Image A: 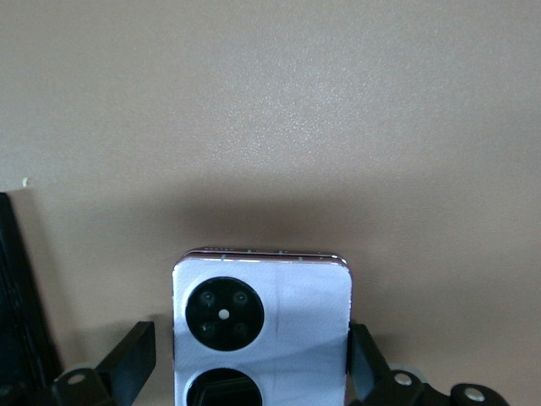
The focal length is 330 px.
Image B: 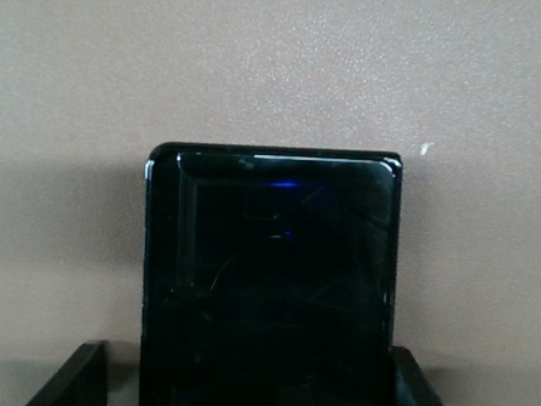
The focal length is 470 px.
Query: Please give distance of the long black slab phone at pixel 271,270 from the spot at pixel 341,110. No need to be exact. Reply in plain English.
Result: roughly 0.05 metres
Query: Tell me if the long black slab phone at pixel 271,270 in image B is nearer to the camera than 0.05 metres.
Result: No
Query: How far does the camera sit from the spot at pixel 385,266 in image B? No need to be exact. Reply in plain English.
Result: It's roughly 0.13 metres from the lens.
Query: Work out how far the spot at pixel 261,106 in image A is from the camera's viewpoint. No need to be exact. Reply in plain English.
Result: Approximately 0.14 metres.
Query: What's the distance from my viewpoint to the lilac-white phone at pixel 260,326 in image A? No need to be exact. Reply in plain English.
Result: Roughly 0.13 metres from the viewpoint.
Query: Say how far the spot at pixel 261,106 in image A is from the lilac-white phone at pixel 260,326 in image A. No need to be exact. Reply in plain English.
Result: I get 0.09 metres.
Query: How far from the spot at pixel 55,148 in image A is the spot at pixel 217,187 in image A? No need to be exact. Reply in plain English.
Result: approx 0.07 metres
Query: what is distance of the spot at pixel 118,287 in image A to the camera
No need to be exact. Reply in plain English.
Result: Approximately 0.15 metres.
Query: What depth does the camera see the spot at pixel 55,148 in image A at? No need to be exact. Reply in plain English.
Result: The camera is 0.14 metres from the spot at pixel 55,148 in image A.
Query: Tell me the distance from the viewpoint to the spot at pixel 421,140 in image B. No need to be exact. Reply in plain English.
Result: Depth: 0.13 metres.
